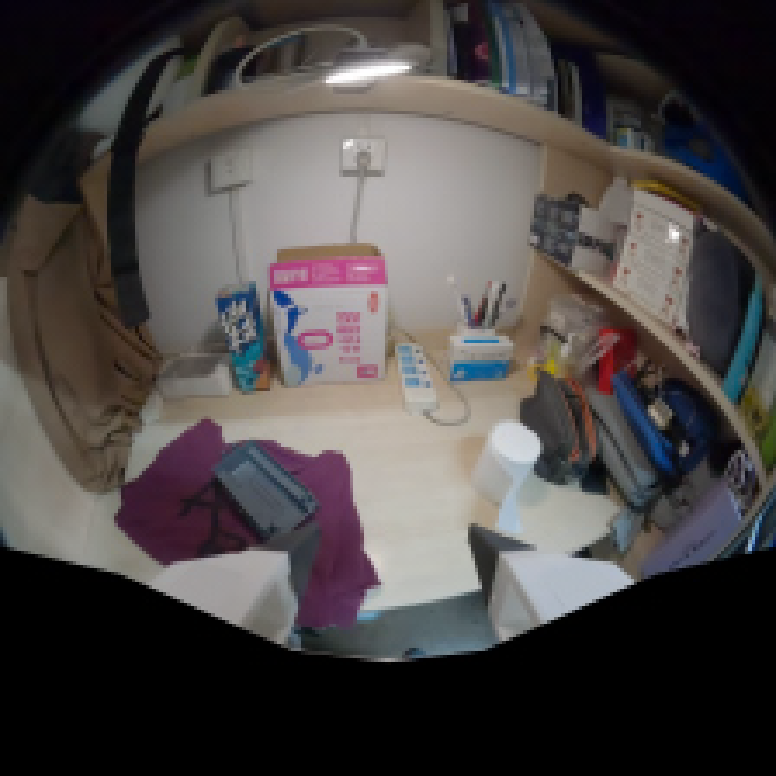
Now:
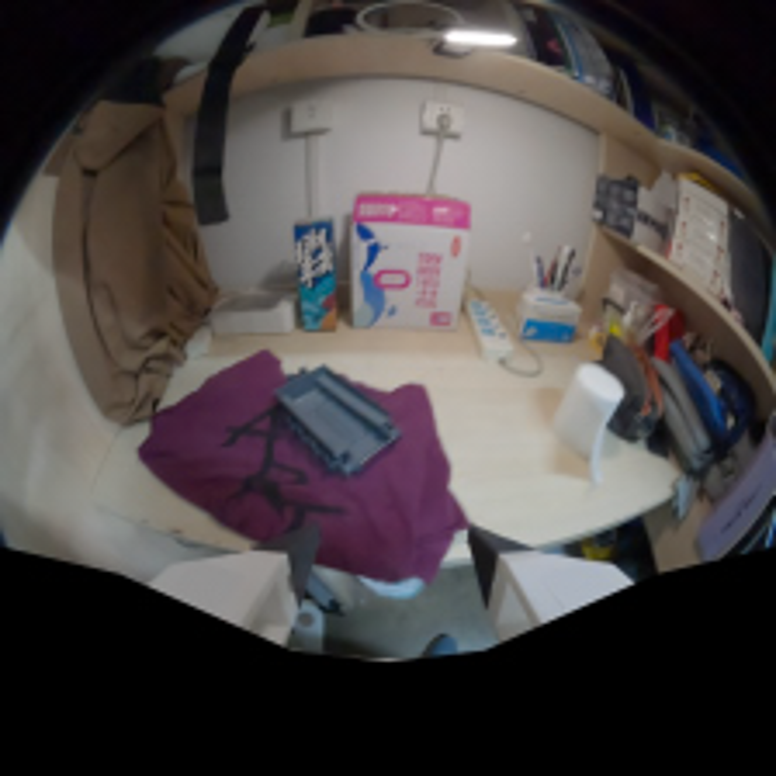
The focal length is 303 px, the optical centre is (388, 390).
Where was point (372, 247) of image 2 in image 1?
[292, 312]
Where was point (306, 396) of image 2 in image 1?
[241, 468]
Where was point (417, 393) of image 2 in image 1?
[337, 460]
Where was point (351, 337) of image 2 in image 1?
[283, 397]
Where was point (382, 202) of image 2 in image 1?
[296, 268]
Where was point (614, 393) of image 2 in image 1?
[530, 451]
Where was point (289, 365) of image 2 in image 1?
[228, 432]
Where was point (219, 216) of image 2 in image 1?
[141, 316]
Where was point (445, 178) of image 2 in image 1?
[367, 221]
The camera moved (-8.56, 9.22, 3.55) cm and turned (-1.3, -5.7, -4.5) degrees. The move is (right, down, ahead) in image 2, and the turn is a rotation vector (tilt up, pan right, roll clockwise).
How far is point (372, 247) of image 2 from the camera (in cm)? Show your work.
In image 1: (292, 312)
Lens distortion: too large to triangulate
Depth by eye ≈ 51.1 cm
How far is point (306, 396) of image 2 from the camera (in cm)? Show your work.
In image 1: (241, 468)
Lens distortion: too large to triangulate
Depth by eye ≈ 44.1 cm
